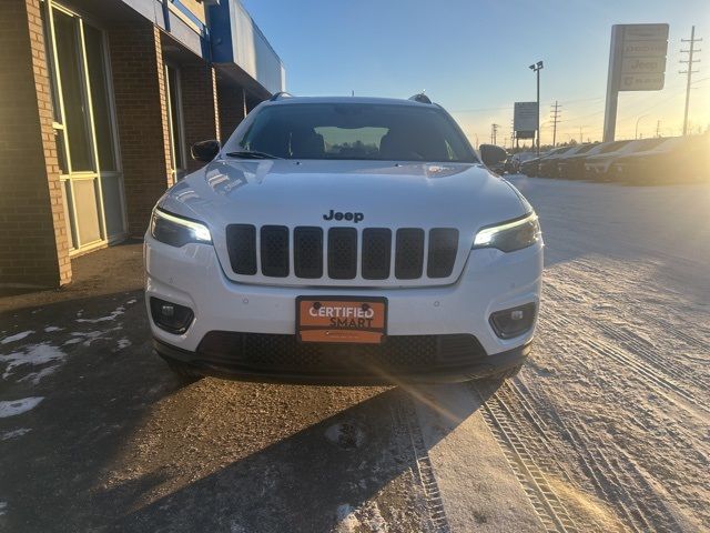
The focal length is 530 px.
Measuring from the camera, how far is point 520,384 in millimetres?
3295

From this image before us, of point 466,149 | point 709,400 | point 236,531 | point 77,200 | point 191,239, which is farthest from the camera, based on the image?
point 77,200

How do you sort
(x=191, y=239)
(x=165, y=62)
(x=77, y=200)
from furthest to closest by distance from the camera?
(x=165, y=62), (x=77, y=200), (x=191, y=239)

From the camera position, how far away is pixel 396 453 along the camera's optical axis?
254cm

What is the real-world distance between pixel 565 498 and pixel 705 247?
6.74 metres

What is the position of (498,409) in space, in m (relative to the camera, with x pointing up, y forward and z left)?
(-0.81, 2.99, -0.81)

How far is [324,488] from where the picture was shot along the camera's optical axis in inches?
89.6

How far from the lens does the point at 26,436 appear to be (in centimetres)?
268

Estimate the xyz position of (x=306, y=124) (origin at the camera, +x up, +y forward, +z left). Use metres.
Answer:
(1.06, 3.96, 0.36)

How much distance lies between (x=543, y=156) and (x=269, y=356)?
105ft

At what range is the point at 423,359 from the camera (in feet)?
7.98

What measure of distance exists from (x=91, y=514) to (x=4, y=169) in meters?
4.26

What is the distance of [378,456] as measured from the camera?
251cm

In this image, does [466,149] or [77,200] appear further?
[77,200]

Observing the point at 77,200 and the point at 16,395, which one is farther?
the point at 77,200

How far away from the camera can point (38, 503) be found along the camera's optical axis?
219 centimetres

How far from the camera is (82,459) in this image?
98.1 inches

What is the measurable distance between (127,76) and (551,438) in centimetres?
779

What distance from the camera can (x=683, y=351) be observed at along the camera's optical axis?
3705 millimetres

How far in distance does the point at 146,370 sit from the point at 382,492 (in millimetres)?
1940

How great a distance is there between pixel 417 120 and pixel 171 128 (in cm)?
705

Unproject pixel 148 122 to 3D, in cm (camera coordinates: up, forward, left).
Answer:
(219, 805, 315)

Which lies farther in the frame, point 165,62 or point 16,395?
point 165,62
